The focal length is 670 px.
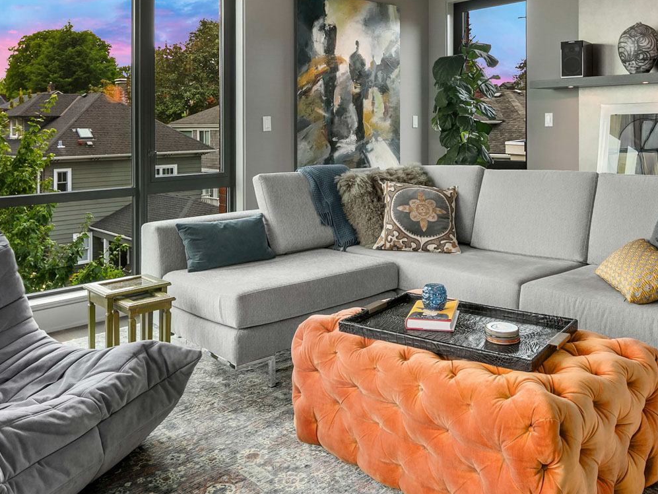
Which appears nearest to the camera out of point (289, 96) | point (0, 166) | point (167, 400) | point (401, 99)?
point (167, 400)

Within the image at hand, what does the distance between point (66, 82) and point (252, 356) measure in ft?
7.45

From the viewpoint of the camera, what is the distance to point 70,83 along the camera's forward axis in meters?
4.07

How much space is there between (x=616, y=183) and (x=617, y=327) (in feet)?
3.27

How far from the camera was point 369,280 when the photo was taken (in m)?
3.38

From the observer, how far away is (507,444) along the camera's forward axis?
5.48ft

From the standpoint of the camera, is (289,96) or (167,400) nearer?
(167,400)

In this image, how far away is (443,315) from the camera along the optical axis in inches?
87.8

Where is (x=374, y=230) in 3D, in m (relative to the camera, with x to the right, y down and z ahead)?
(0.26, -0.10, 3.85)

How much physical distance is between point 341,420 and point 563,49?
370 cm

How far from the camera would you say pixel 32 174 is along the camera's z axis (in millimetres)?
3947

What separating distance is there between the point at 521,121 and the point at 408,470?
418 centimetres

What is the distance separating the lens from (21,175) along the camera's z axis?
12.8 ft

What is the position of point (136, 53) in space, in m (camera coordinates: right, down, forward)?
(-1.24, -1.25, 4.25)

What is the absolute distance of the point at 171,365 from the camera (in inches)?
88.3

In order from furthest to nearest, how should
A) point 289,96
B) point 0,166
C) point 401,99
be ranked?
1. point 401,99
2. point 289,96
3. point 0,166

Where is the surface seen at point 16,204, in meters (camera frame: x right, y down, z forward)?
(-1.79, -0.25, 3.84)

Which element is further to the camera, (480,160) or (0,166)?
(480,160)

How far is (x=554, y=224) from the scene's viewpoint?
11.6ft

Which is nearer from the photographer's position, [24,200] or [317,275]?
[317,275]

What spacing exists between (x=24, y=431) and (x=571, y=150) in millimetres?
4426

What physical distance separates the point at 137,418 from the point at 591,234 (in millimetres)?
2394

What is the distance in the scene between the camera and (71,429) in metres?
1.86
